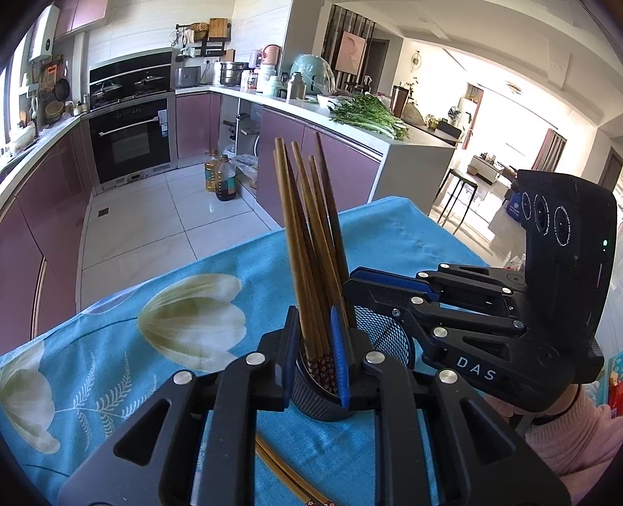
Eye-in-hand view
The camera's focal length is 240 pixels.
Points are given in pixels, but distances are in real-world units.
1. If I drew a straight line from the spot at pixel (151, 156) to the spot at pixel (497, 300), how long would it be?
roughly 2.38 m
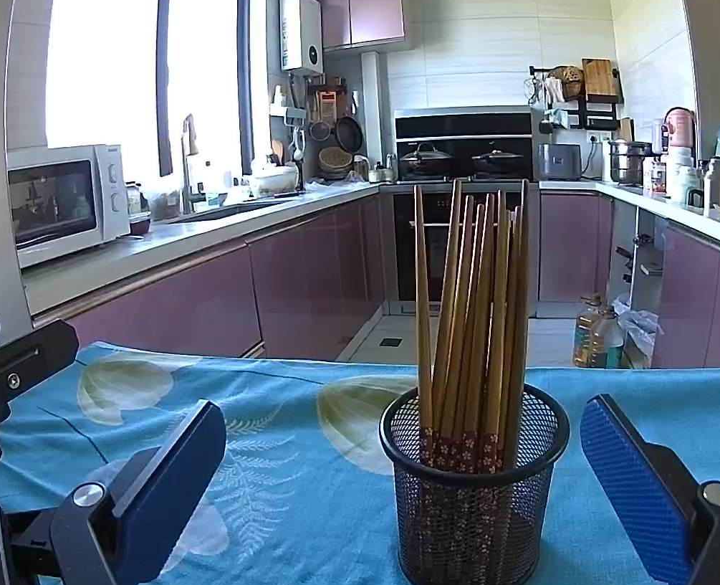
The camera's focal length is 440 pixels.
2. If I drew a straight line from the spot at pixel (314, 52) to the spot at pixel (45, 346), how long would it be?
roughly 2.75 m
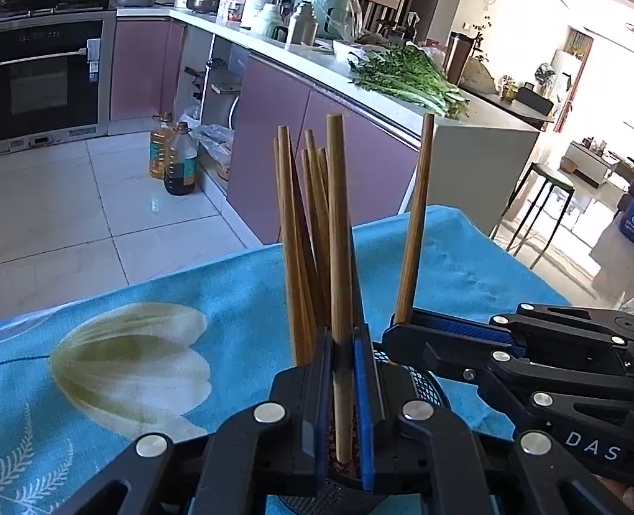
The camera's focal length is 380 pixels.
3. If I drew a straight line from the tiled kitchen floor at (44, 212) to the spot at pixel (225, 236), how long would it be?
roughly 0.86 m
